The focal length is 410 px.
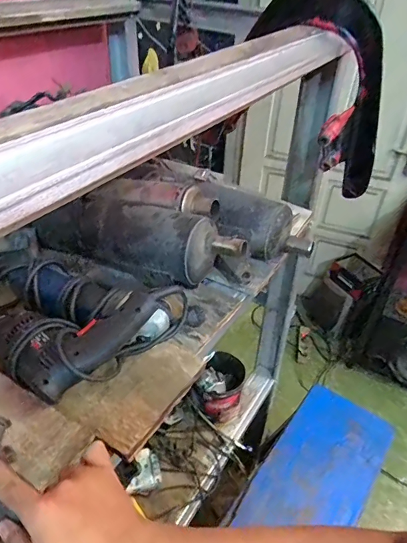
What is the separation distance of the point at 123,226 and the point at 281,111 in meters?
1.38

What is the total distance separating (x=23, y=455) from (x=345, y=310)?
5.480ft

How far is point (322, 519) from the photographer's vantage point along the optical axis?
1.00m

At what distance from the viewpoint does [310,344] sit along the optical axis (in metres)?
1.99

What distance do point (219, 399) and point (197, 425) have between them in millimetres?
104

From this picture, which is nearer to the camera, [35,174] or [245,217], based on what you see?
[35,174]

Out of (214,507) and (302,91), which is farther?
(214,507)

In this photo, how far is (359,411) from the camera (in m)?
1.18

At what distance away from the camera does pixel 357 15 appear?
589 millimetres

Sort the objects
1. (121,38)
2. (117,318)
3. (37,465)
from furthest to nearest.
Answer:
(121,38) → (117,318) → (37,465)

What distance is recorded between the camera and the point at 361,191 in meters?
0.75

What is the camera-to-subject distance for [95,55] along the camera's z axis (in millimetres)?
998

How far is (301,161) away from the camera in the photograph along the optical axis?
3.084 ft

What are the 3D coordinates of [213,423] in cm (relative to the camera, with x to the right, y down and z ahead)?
(2.7, 41.7, 113.6)

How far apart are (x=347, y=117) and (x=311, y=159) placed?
0.756ft

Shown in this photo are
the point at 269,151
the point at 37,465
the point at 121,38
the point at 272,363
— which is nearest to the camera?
the point at 37,465

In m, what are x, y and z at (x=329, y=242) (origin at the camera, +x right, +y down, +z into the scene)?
(0.614, -0.142, 2.020)

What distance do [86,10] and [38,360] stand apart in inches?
31.46

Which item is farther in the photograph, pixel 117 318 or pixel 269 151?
pixel 269 151

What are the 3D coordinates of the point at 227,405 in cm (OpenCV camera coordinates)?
(6.4, 35.5, 109.2)

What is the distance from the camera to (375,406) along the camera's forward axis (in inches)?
68.31

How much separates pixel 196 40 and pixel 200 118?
700 mm

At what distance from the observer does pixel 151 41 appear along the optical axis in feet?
4.67
